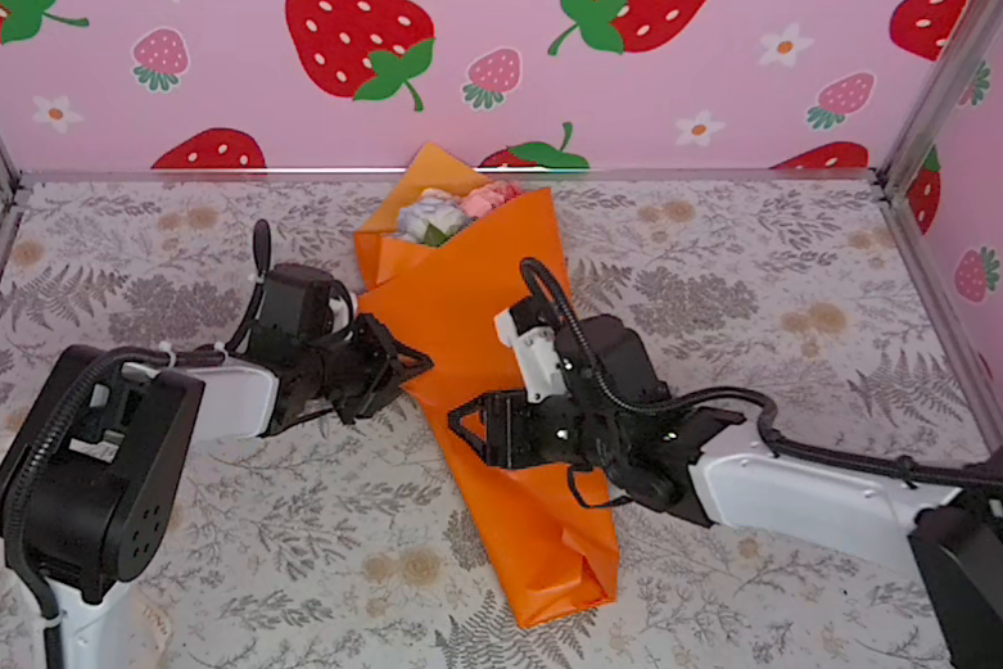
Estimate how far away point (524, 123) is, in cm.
121.9
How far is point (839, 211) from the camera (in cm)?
121.1
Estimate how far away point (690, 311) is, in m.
1.10
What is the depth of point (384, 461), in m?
0.98
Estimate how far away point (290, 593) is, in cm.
89.1
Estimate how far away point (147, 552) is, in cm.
57.1
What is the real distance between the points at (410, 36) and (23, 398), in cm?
60.6
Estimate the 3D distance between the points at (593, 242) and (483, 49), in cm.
27.5
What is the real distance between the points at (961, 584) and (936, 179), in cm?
87.2
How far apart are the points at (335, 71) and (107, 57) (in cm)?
27.7
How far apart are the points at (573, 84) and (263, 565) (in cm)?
67.7
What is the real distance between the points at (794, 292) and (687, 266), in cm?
12.7
